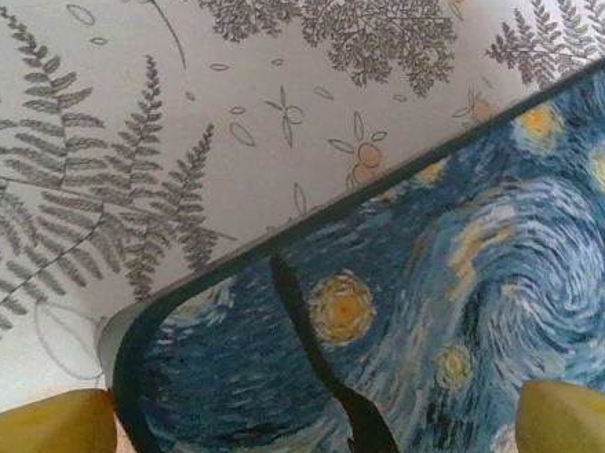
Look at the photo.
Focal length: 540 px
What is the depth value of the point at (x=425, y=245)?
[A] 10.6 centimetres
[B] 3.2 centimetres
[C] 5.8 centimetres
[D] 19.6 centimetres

[A] 10.6 centimetres

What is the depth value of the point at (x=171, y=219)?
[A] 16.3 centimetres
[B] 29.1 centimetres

[A] 16.3 centimetres

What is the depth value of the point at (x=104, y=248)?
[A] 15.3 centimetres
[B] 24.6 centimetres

[A] 15.3 centimetres

